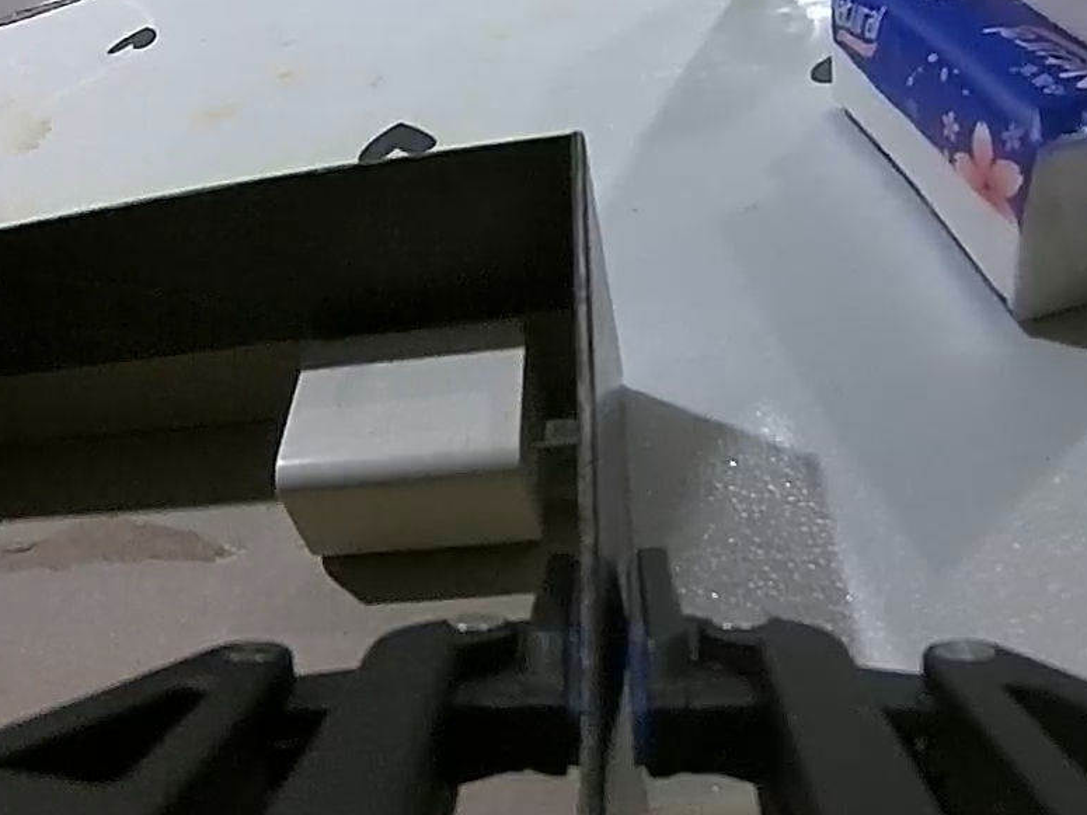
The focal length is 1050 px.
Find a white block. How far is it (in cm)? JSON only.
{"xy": [410, 455], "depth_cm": 19.3}
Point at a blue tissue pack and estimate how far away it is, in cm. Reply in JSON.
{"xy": [1055, 108], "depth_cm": 20.9}
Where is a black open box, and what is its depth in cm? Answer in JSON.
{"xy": [171, 213], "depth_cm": 20.8}
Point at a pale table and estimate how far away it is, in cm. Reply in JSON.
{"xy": [943, 469], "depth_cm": 20.9}
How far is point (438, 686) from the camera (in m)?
0.081
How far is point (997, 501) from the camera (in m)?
0.201
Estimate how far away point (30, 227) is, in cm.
20.7
